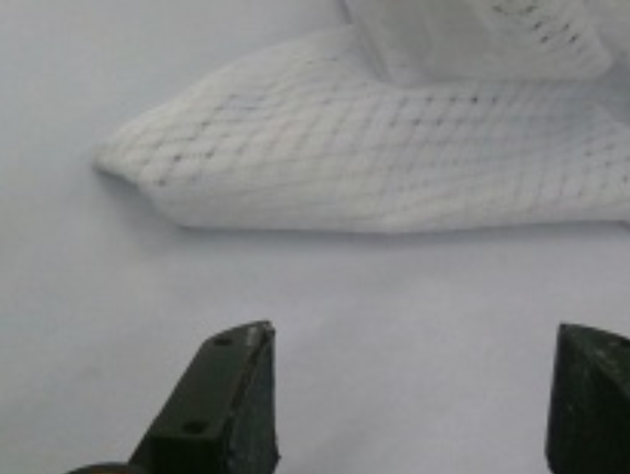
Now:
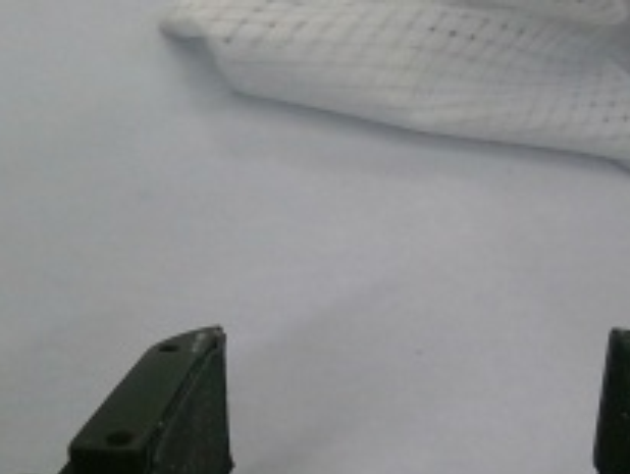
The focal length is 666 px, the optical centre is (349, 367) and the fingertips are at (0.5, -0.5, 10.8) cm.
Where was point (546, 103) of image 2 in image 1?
[534, 177]
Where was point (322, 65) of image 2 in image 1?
[274, 187]
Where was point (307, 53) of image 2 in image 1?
[254, 178]
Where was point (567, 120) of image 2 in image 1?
[560, 194]
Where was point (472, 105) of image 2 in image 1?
[450, 197]
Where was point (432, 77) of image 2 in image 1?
[400, 174]
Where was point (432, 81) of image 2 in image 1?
[401, 177]
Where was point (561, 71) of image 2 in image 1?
[546, 131]
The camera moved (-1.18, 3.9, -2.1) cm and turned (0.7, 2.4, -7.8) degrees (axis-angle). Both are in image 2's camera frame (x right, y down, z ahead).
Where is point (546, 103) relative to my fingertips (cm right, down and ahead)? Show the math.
Match in image 1: (534, 177)
Lens distortion: small
With the camera's turn undone = (534, 177) rotated by (-0.7, -2.4, 7.8) degrees = (527, 212)
Disparity in y = 212 - 103 = 109 px
Pixels from centre = 212 - 367 = -155 px
Depth = (focal length × move down - pixels from centre × move ahead) / disparity = (666 × 3.9 - (-155) × (-2.1)) / 109 = (2597.4 - 325.5) / 109 = 2271.9 / 109 = 20.8 cm
Right of the camera = (x - centre x) × depth / focal length = (546 - 349) × 20.8 / 666 = 6.2 cm
Down from the camera = (y - centre y) × depth / focal length = (103 - 367) × 20.8 / 666 = -8.2 cm
Offset = (right, down, depth) - fingertips = (6.2, -8.2, 20.8) - (0.5, -0.5, 10.8) = (5.7, -7.7, 10.0) cm
If I closed now, would that point be between the fingertips? no
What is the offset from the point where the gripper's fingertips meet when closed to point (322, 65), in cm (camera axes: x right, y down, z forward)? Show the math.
Match in image 1: (274, 187)
Lens distortion: small
With the camera's turn undone = (274, 187) rotated by (-0.7, -2.4, 7.8) degrees = (271, 184)
Disparity in y = 184 - 65 = 119 px
Pixels from centre = 184 - 367 = -183 px
Depth = (focal length × move down - pixels from centre × move ahead) / disparity = (666 × 3.9 - (-183) × (-2.1)) / 119 = (2597.4 - 384.3) / 119 = 2213.1 / 119 = 18.6 cm
Right of the camera = (x - centre x) × depth / focal length = (322 - 349) × 18.6 / 666 = -0.8 cm
Down from the camera = (y - centre y) × depth / focal length = (65 - 367) × 18.6 / 666 = -8.4 cm
Offset = (right, down, depth) - fingertips = (-0.8, -8.4, 18.6) - (0.5, -0.5, 10.8) = (-1.3, -7.9, 7.8) cm
If I closed now, would that point be between the fingertips? no
